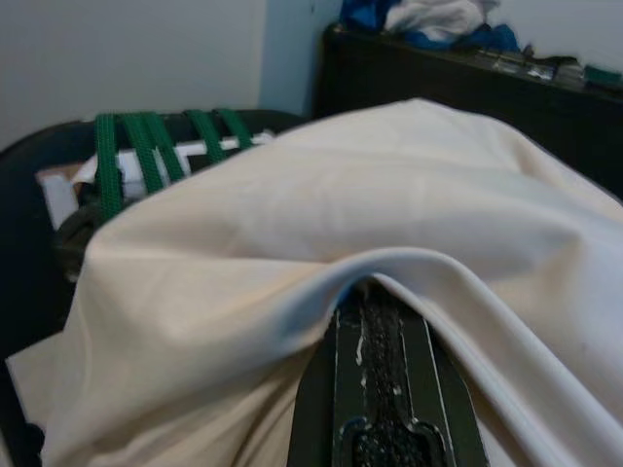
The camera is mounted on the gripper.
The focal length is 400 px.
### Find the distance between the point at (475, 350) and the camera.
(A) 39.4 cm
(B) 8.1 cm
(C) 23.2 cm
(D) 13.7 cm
B

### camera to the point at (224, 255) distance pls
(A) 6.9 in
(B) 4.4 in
B

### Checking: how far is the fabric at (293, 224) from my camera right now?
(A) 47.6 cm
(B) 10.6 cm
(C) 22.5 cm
B

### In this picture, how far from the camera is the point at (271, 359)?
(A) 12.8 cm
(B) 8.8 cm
B

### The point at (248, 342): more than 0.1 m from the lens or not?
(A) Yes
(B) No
B

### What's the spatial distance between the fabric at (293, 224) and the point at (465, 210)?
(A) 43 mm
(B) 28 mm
A

